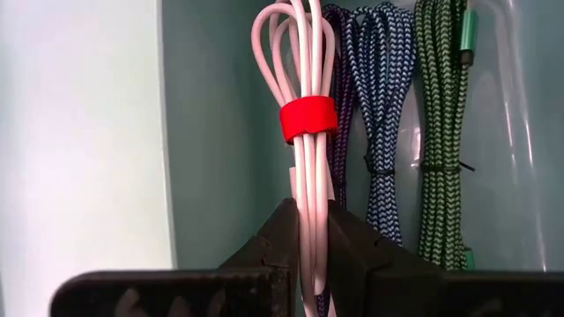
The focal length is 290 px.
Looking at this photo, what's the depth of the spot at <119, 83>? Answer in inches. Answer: 7.9 in
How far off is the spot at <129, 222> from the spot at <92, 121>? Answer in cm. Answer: 8.1 cm
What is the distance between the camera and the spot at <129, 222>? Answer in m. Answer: 0.200 m
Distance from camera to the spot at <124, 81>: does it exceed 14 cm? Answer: yes
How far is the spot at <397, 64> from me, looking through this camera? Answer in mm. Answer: 134 mm
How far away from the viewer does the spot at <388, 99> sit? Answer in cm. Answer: 13.5 cm
